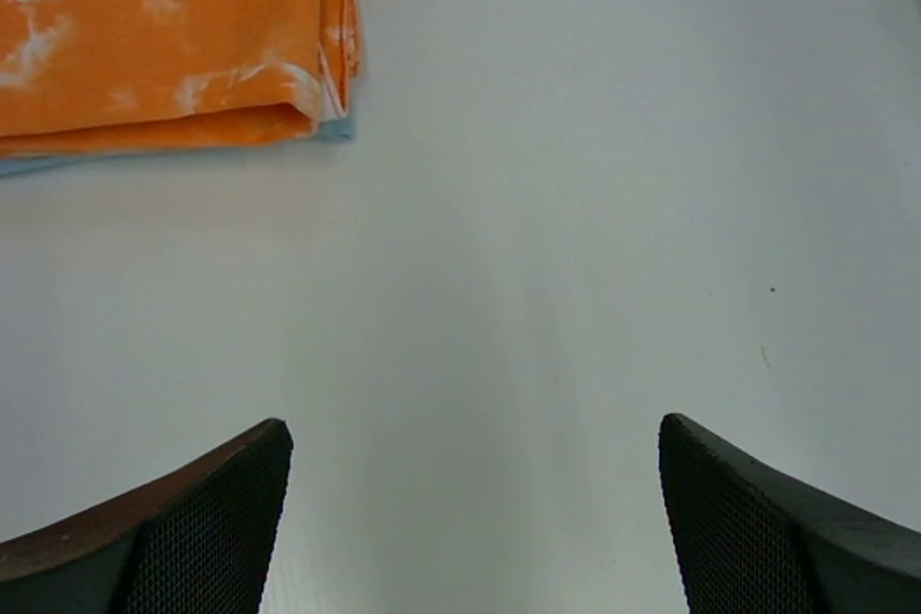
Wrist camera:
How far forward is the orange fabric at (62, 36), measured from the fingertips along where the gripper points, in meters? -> 0.245 m
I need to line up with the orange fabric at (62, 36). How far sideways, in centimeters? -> Left 19.8 cm
